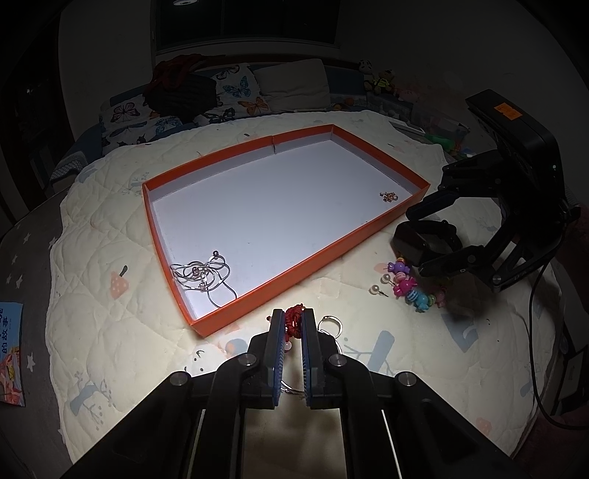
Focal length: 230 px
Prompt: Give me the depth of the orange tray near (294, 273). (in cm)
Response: 16.2 cm.

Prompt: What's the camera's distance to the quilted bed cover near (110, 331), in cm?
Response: 13.5 cm.

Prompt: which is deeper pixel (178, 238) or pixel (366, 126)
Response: Pixel (366, 126).

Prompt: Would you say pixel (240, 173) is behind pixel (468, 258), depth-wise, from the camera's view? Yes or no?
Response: Yes.

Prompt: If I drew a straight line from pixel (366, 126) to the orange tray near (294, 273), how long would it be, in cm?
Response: 43.8 cm.

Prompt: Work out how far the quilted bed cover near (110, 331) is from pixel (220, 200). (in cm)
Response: 17.5 cm.

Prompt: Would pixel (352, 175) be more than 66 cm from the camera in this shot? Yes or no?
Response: No.

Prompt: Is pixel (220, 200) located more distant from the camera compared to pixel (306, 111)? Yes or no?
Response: No.

